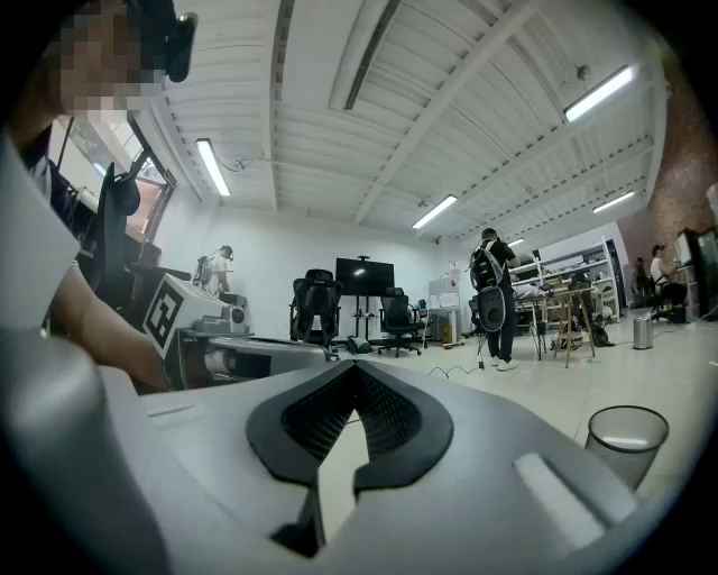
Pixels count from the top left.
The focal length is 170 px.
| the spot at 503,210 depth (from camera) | 3.13 m |
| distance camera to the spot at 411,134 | 1.74 m |
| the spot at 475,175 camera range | 2.36 m |
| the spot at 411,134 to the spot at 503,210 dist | 3.09 m |
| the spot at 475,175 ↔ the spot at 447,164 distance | 0.63 m |
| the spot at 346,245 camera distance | 3.76 m |
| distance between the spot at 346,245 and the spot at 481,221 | 3.58 m |
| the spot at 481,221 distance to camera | 3.73 m |
